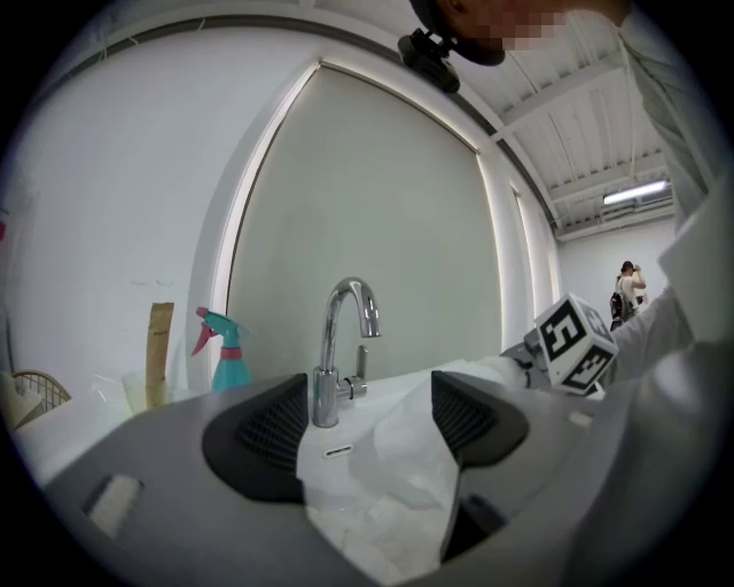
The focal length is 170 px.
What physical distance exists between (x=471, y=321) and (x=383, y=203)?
72.9cm

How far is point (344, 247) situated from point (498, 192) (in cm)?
149.2

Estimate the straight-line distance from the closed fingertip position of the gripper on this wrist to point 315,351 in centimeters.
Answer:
41.0

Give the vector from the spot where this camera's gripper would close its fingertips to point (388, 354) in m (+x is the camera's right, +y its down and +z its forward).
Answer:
(0.051, 0.166, 0.466)

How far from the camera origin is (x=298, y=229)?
1.596 ft

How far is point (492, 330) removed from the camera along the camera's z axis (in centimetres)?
94.1

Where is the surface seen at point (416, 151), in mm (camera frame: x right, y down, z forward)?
(262, -802, 817)

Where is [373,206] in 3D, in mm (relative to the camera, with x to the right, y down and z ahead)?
(8, -324, 624)

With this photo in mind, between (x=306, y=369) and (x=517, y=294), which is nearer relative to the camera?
(x=306, y=369)

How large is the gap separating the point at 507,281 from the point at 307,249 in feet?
4.280

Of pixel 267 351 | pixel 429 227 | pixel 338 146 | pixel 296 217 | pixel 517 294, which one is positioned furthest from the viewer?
pixel 517 294

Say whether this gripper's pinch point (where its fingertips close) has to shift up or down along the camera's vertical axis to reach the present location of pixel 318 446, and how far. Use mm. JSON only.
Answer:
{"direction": "down", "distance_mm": 189}

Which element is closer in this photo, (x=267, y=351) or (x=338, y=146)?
(x=267, y=351)

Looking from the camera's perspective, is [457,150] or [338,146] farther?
[457,150]

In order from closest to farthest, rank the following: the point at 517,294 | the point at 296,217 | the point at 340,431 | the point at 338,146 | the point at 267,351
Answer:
the point at 340,431 → the point at 267,351 → the point at 296,217 → the point at 338,146 → the point at 517,294

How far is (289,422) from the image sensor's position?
64 millimetres

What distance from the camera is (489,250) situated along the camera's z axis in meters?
1.035

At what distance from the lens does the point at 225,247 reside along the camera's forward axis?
35.9 centimetres

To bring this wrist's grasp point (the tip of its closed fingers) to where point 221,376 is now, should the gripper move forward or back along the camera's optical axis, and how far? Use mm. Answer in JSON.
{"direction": "forward", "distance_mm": 72}

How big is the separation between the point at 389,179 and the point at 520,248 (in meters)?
1.082

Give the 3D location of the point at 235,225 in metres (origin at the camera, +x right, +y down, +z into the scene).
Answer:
(-0.376, -0.184, 0.391)

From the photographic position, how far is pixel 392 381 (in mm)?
426

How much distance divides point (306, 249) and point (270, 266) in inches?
4.64

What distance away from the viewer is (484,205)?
1.123 metres

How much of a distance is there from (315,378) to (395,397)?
0.698ft

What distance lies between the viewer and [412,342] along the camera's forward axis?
63.0cm

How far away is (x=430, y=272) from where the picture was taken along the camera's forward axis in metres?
0.721
